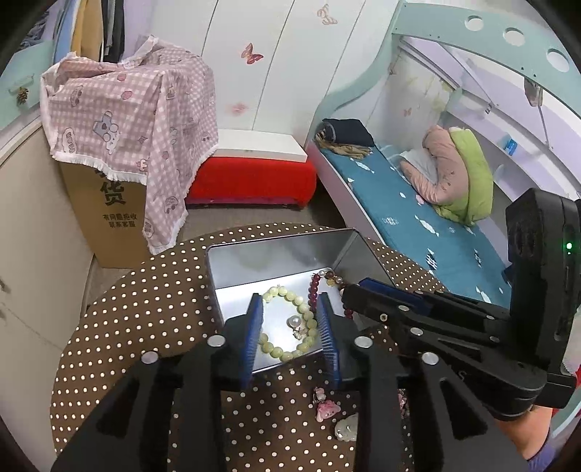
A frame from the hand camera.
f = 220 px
Q: The red bench near (251,182) is how far from the camera?
A: From the lens, the red bench near (251,182) is about 118.3 centimetres away.
Q: How far does the bed near (418,225) lie from the point of view of this shot?
A: The bed near (418,225) sits 99.0 centimetres from the camera.
Q: i need the depth for the silver metal tin near (276,254)
A: From the lens, the silver metal tin near (276,254) is about 19.7 centimetres away.
